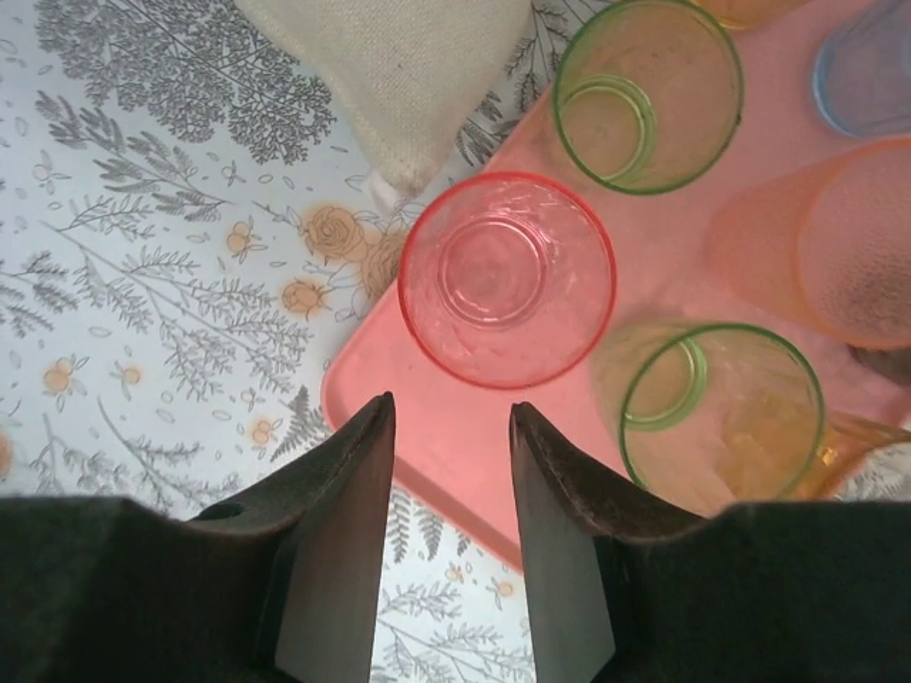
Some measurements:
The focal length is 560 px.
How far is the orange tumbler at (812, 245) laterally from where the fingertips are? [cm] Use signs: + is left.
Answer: -13.3
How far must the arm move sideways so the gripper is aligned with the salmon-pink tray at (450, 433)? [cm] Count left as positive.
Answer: +0.3
